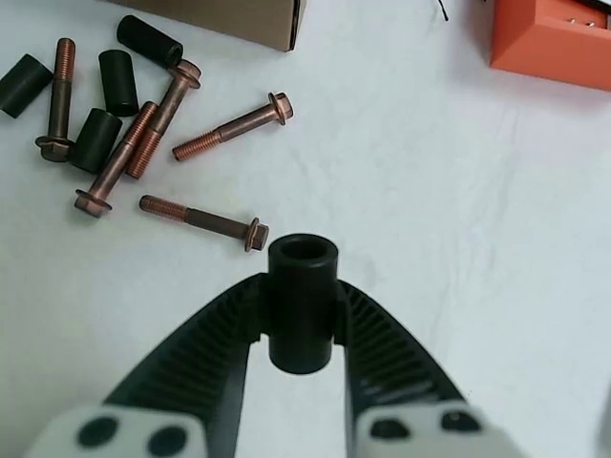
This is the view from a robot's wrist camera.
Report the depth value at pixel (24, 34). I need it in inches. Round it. About 10 inches
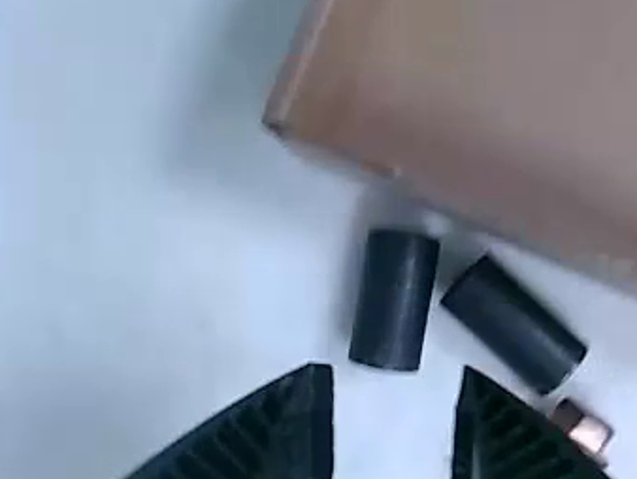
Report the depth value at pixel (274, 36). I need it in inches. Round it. About 9 inches
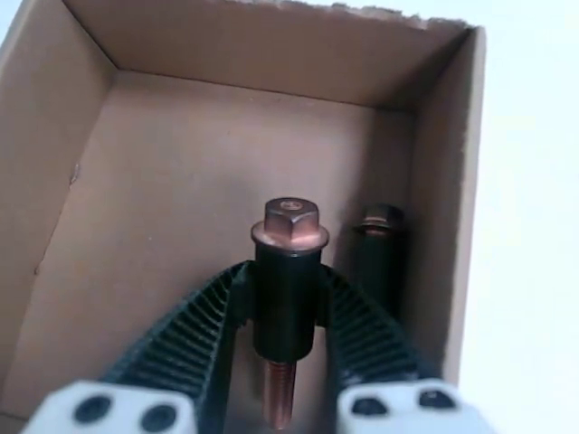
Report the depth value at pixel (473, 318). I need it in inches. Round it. About 6 inches
